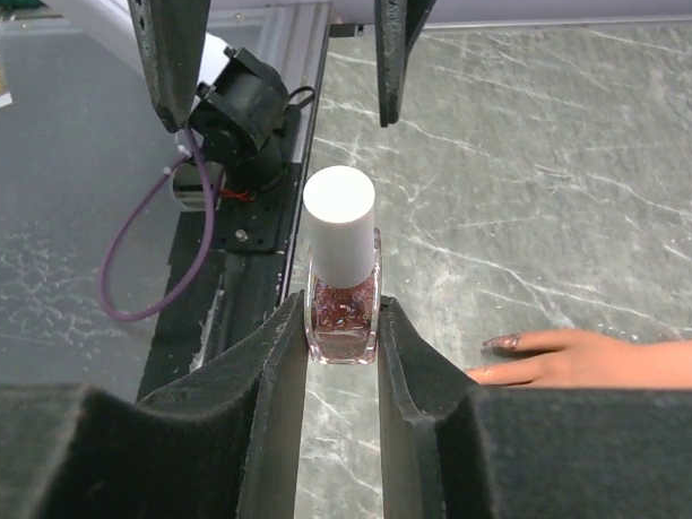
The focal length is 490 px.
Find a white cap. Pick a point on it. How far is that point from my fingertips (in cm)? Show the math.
Where the fingertips would meet: at (343, 307), depth ~ 14.9 cm
White cap: at (338, 190), depth ~ 10.7 cm
Ahead = object depth - fingertip depth = 10.7 - 14.9 = -4.2 cm
Right of the fingertips ~ 0.0 cm
Down from the fingertips ~ -3.1 cm
Total distance = sqrt(ahead**2 + right**2 + down**2) = sqrt((-4.2)**2 + 0.0**2 + (-3.1)**2) = 5.2 cm
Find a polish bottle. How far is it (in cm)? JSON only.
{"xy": [342, 295], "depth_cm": 12.7}
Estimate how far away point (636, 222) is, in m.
0.49
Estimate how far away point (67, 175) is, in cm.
59.0
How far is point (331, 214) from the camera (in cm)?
10.4
